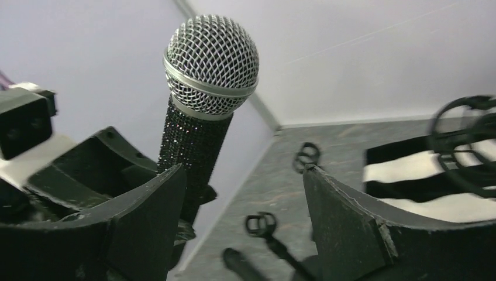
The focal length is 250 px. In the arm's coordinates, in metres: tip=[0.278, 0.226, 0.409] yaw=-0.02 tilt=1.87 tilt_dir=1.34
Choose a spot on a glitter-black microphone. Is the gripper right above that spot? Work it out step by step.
Glitter-black microphone: at (210, 54)
Spot straight below the gripper: (244, 169)
Offset right in the image ≈ 0.025 m (measured parallel to the ground, though from here the point appears left of the landing spot)
Offset up in the image ≈ 0.005 m
Image right, in the arm's axes = (cos(yaw), sin(yaw)) = (cos(-0.02), sin(-0.02)) = (1.000, -0.020)
Image up, in the arm's axes = (-sin(yaw), cos(yaw)) = (0.020, 1.000)
Move = offset right × image right + offset up × image up = 0.025 × (1.000, -0.020) + 0.005 × (0.020, 1.000) = (0.025, 0.005) m
Target = tip + move = (0.278, 0.226) + (0.025, 0.005) = (0.303, 0.231) m
Distance to move = √(0.025² + 0.005²) = 0.025 m
Lined up (within 0.02 m)? 0.025 ≥ 0.02, so no
